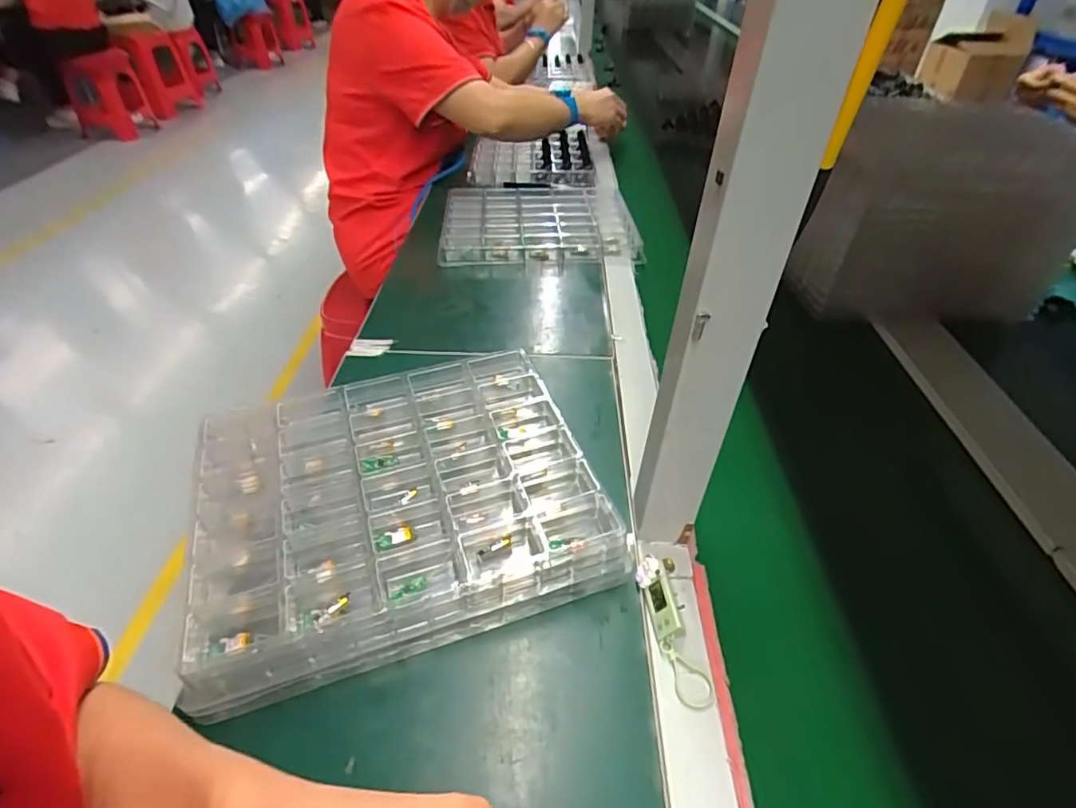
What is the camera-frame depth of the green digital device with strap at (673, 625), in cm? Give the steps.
Edges: (648, 554), (699, 711)
Real span across the view: about 11.4 cm
Span in the image = sqrt((699 - 648)^2 + (711 - 554)^2) = 165 px
Focal length: about 560 px
Depth = focal length * real span / span in the image = 560 * 11.4 / 165 = 38.7 cm
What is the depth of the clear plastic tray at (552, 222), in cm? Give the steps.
Edges: (439, 237), (639, 237)
Real span across the view: about 32.0 cm
Span in the image = 639 - 439 = 200 px
Depth = focal length * real span / span in the image = 560 * 32.0 / 200 = 89.6 cm
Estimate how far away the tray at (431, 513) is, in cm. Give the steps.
Edges: (178, 673), (624, 525)
Real span across the view: about 38.0 cm
Span in the image = sqrt((624 - 178)^2 + (673 - 525)^2) = 470 px
Depth = focal length * real span / span in the image = 560 * 38.0 / 470 = 45.3 cm
